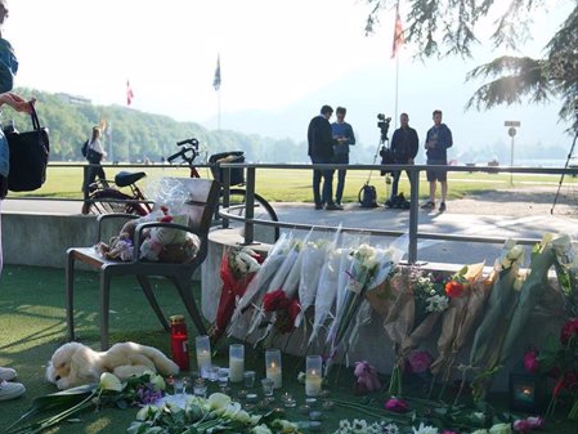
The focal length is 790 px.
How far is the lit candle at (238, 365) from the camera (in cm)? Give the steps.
Endpoints: (236, 343), (236, 382)
Real span ≈ 22.5 cm
Span in pixels = 382 − 343 = 39 px
Distance = focal length × real span / span in pixels = 790 × 22.5 / 39 = 455.8 cm
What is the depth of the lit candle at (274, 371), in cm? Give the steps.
Endpoints: (273, 349), (274, 389)
Real span ≈ 21.9 cm
Span in pixels = √((274 − 273)² + (389 − 349)²) = 40 px
Distance = focal length × real span / span in pixels = 790 × 21.9 / 40 = 432.5 cm
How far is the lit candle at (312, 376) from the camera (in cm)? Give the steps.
Endpoints: (313, 355), (313, 397)
Real span ≈ 22.8 cm
Span in pixels = 397 − 355 = 42 px
Distance = focal length × real span / span in pixels = 790 × 22.8 / 42 = 428.9 cm
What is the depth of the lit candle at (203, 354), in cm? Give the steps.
Endpoints: (202, 335), (205, 377)
Real span ≈ 25.1 cm
Span in pixels = √((205 − 202)² + (377 − 335)²) = 42 px
Distance = focal length × real span / span in pixels = 790 × 25.1 / 42 = 472.1 cm
